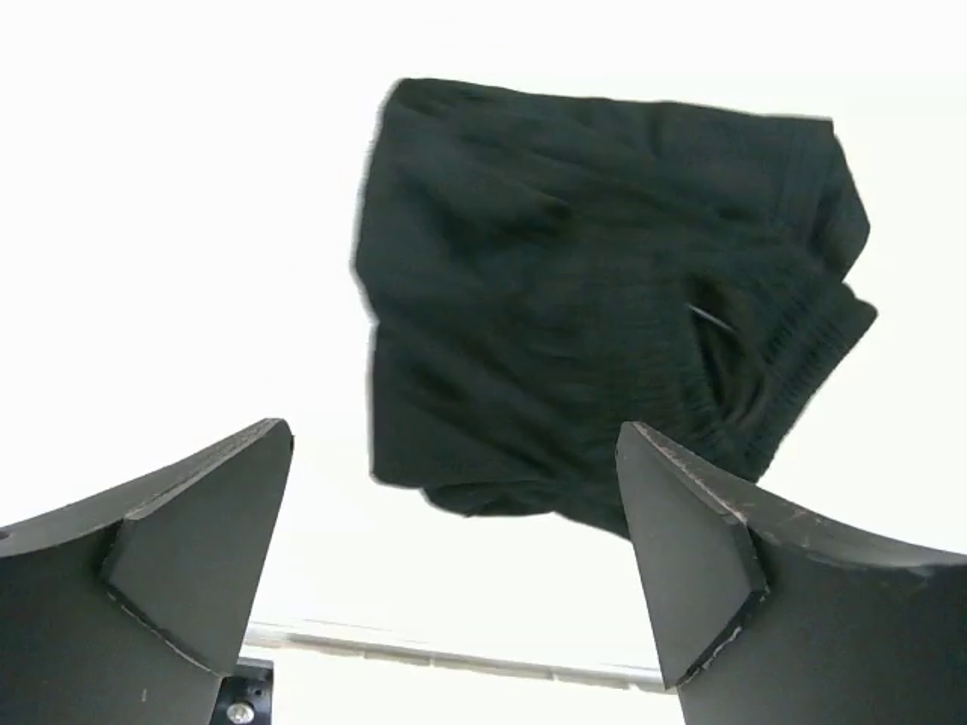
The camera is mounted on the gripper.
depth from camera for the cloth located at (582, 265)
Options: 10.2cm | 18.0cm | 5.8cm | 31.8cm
31.8cm
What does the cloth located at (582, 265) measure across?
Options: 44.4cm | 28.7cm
28.7cm
